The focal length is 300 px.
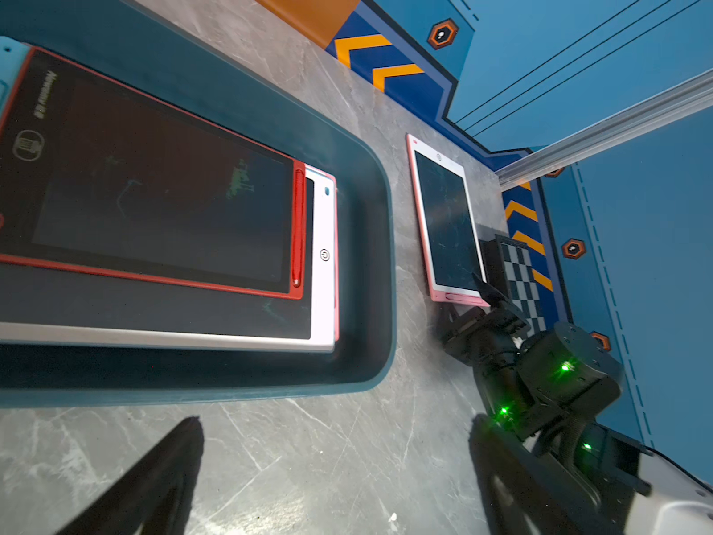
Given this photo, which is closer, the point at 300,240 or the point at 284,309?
the point at 284,309

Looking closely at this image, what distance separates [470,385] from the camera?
50.9 centimetres

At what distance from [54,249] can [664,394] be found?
0.89m

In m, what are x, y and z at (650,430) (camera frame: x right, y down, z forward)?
(0.540, 0.280, 0.593)

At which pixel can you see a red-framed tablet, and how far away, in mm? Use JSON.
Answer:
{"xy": [141, 184], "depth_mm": 222}

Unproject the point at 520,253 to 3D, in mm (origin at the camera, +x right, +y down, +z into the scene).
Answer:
(354, -29, 677)

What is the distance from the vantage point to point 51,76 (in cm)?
19.7

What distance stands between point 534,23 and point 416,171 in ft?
0.85

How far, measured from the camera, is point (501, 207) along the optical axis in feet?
2.53

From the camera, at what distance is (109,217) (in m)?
0.20

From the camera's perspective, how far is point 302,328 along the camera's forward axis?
289mm

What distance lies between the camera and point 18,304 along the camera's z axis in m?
0.17

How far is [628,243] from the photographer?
25.62 inches

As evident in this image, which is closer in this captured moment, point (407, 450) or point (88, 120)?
point (88, 120)

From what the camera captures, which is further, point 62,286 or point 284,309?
point 284,309

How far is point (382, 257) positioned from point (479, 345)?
0.571 ft

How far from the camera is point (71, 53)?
0.714 feet

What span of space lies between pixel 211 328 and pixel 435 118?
59.7 centimetres
